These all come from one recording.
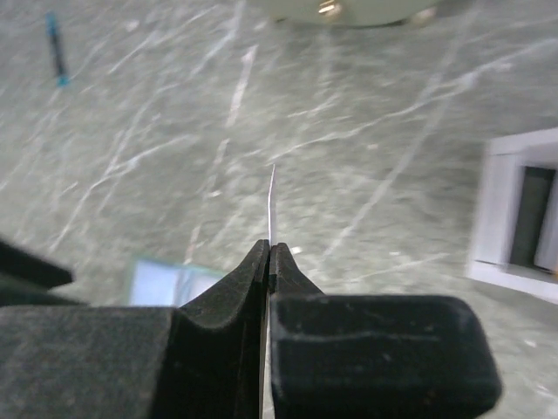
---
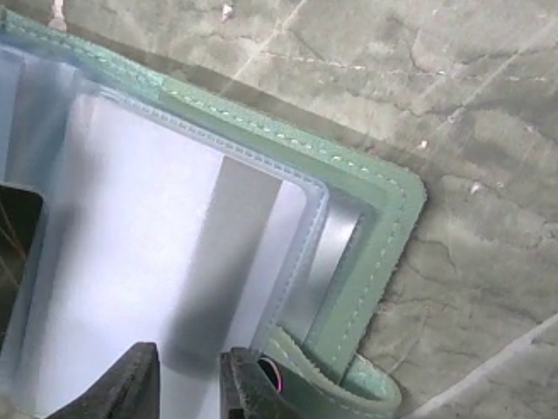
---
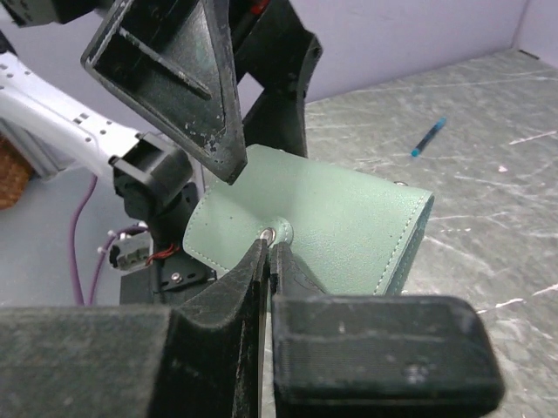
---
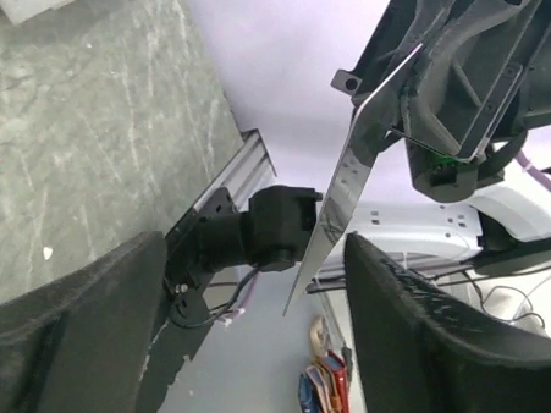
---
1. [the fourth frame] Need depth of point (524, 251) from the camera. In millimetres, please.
513 millimeters.
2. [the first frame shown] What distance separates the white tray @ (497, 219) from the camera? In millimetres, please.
It's 278 millimeters away.
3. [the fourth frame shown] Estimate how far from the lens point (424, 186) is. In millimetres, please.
356 millimeters.
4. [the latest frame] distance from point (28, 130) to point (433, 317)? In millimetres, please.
Around 387 millimeters, point to point.
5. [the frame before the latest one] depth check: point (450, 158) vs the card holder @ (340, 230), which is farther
That would be point (450, 158).
